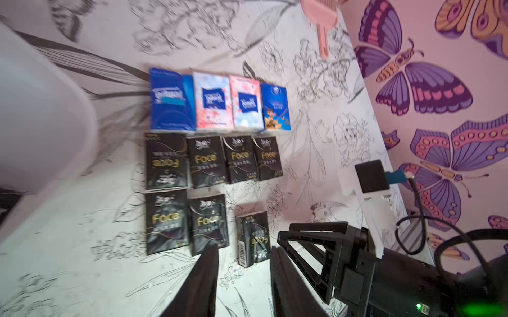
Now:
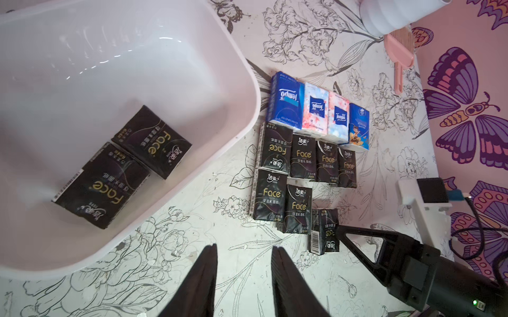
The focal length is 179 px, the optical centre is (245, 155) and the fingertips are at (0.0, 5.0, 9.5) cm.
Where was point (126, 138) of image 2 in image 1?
out of view
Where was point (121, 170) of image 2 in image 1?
out of view
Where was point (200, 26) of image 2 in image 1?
out of view
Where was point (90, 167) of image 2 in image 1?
out of view
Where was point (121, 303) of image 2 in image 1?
out of view
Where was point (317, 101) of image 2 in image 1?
[213, 92]
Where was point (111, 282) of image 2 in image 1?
out of view
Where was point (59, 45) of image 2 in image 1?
out of view
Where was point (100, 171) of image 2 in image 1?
out of view
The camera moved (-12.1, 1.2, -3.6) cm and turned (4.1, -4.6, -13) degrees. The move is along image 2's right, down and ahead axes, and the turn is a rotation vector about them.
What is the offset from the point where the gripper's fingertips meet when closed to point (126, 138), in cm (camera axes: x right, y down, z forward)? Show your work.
Match in image 1: out of view, so can't triangulate
Estimated depth ≈ 17.5 cm
Right of the camera = (x - centre x) × depth / focal length = (126 - 245) × 17.5 / 179 = -11.6 cm
Down from the camera = (y - centre y) × depth / focal length = (138 - 155) × 17.5 / 179 = -1.7 cm
From the fingertips = (right, down, depth) - fingertips = (-11.6, -1.7, 17.5) - (0.0, 5.0, 9.5) = (-11.6, -6.7, 8.0) cm
Would closing now pinch that exact spot? no
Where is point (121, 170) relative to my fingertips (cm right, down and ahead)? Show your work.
Match in image 1: out of view, so can't triangulate
Estimated depth ≈ 17.1 cm
Right of the camera = (x - centre x) × depth / focal length = (121 - 245) × 17.1 / 179 = -11.8 cm
Down from the camera = (y - centre y) × depth / focal length = (170 - 155) × 17.1 / 179 = 1.4 cm
From the fingertips = (right, down, depth) - fingertips = (-11.8, 1.4, 17.1) - (0.0, 5.0, 9.5) = (-11.8, -3.6, 7.6) cm
Would closing now pinch that exact spot? no
